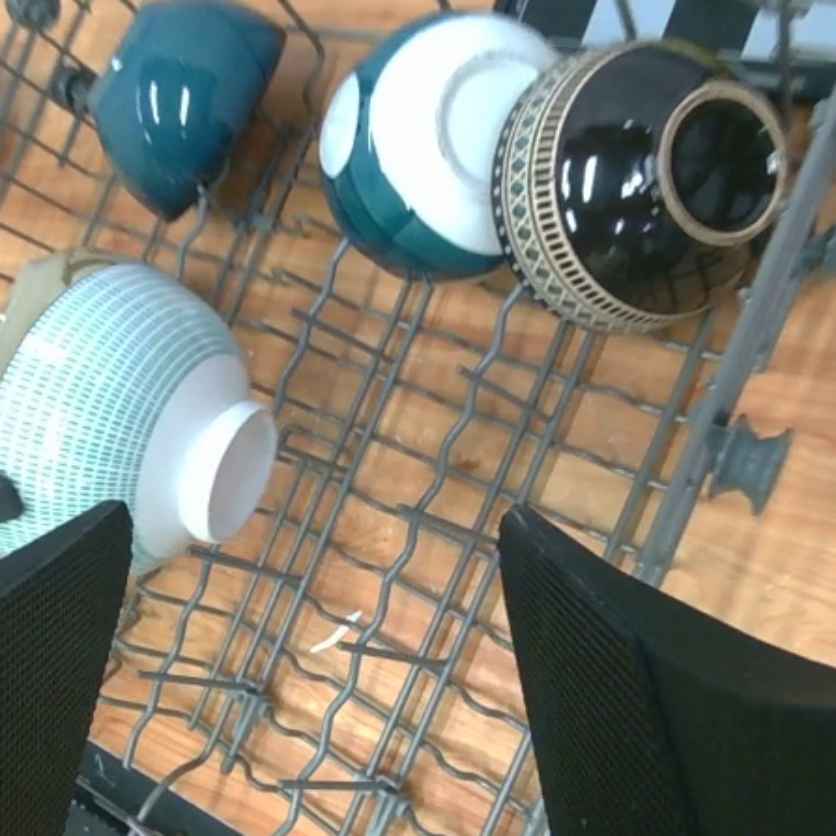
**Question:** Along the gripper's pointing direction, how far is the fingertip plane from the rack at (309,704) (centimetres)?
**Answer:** 6.5 centimetres

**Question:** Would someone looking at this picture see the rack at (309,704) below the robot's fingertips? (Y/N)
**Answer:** Y

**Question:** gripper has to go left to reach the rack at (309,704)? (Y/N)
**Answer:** Y

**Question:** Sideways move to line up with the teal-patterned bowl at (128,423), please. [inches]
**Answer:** left 2.3 inches

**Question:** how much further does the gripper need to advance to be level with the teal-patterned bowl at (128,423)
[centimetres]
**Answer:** 6.9 centimetres

